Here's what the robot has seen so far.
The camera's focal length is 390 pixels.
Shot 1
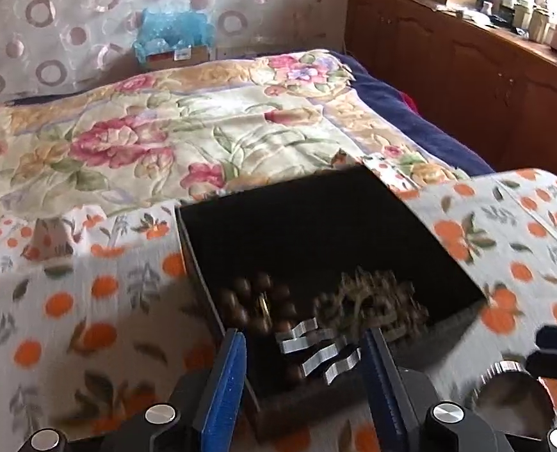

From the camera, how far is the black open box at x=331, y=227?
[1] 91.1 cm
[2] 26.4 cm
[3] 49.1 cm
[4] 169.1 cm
2
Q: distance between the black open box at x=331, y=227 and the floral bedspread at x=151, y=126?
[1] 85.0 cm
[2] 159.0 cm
1
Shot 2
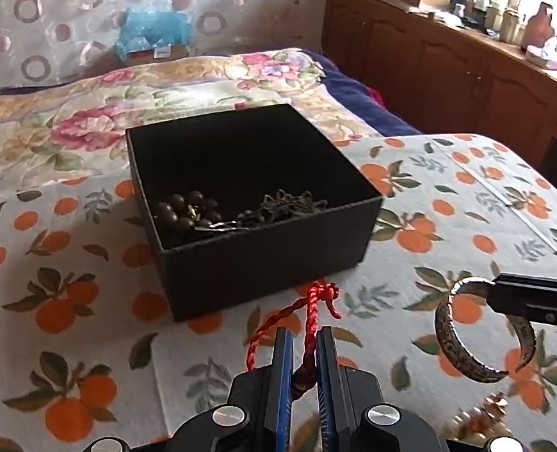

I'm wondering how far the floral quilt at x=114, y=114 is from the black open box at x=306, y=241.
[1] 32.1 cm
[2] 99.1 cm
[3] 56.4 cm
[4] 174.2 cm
2
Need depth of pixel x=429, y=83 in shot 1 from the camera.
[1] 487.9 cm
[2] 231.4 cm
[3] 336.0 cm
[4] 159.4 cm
4
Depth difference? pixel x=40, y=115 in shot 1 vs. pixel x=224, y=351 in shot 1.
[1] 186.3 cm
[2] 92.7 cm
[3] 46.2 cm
2
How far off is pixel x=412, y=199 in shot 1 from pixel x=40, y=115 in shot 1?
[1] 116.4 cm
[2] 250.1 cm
1
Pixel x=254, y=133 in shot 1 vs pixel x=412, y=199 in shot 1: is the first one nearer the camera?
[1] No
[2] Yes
1
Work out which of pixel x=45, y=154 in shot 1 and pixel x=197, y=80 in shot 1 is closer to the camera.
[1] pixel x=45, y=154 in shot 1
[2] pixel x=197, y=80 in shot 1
1
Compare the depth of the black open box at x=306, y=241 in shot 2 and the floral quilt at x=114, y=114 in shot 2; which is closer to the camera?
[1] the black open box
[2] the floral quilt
1
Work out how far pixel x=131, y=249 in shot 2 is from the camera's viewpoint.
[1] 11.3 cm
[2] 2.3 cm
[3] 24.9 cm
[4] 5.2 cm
3
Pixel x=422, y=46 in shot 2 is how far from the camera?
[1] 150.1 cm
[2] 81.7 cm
1
